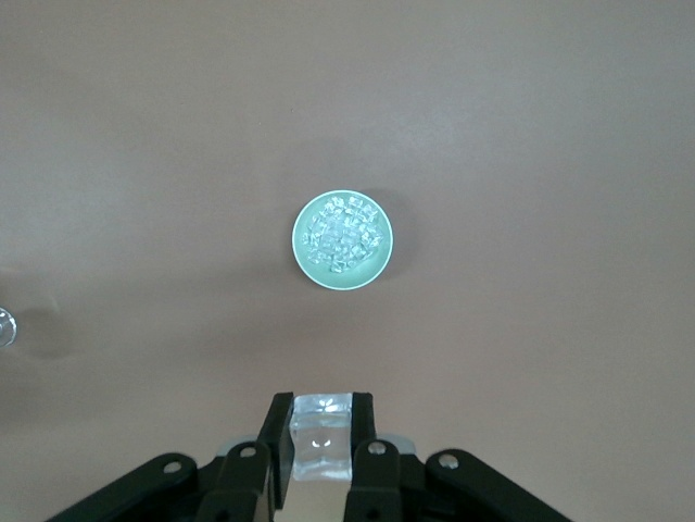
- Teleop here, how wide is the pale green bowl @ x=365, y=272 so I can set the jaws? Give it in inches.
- Around 5.4 inches
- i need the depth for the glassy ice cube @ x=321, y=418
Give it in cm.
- Around 14.2 centimetres
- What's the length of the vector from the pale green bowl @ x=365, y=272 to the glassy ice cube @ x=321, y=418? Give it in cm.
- Around 45.1 centimetres
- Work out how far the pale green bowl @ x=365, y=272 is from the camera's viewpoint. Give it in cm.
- Around 59.0 centimetres
